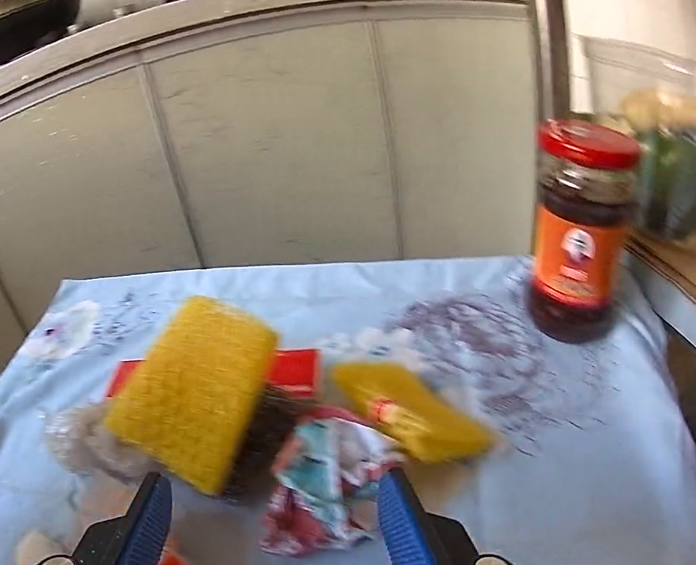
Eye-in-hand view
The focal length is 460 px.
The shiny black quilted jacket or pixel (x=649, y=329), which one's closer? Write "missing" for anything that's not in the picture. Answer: missing
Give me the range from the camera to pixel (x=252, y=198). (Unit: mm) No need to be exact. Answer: around 817 millimeters
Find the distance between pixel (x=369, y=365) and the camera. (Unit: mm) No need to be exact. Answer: around 258 millimeters
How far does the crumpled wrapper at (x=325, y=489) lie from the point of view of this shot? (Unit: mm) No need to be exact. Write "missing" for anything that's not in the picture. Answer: around 174 millimeters
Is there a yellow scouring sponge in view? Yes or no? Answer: yes
